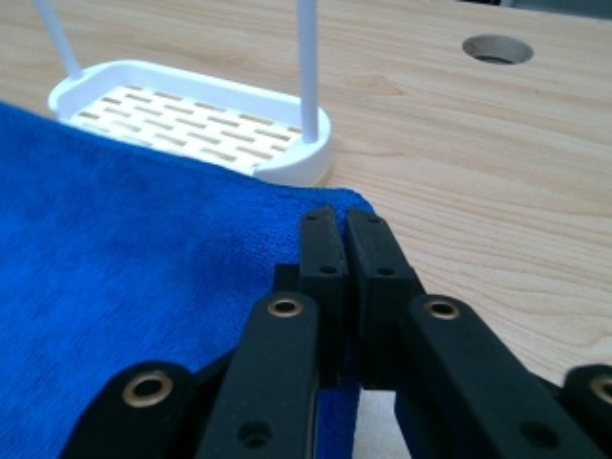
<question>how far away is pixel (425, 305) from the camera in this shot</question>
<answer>The depth is 2.8 inches.</answer>
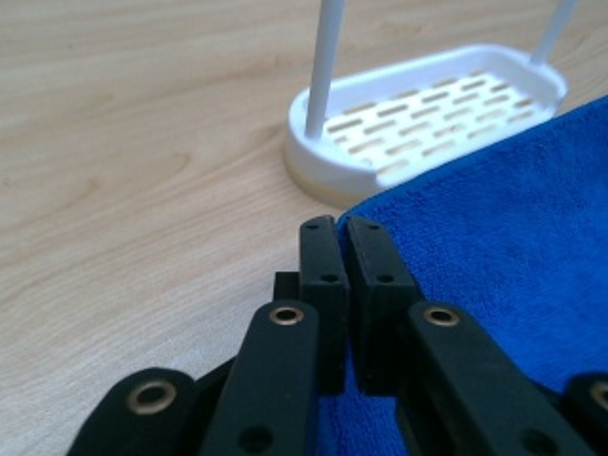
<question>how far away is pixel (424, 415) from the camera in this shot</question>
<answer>The depth is 2.7 inches.</answer>
